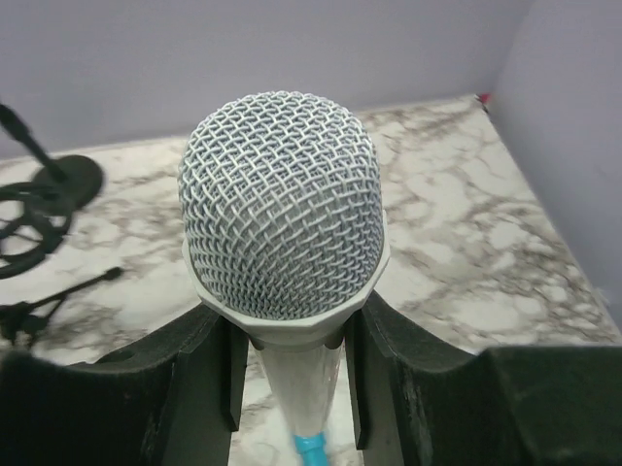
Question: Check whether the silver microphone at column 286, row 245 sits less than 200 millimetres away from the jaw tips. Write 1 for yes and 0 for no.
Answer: 1

